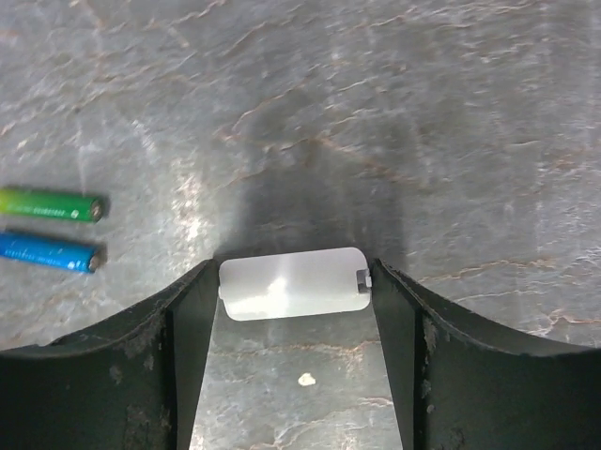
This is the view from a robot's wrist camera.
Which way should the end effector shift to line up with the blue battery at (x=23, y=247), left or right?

left

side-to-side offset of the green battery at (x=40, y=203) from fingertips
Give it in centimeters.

left: 9.7 cm

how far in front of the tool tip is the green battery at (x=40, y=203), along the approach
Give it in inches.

approx. 0.6 in

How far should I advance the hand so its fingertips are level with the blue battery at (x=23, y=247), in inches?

approx. 0.2 in

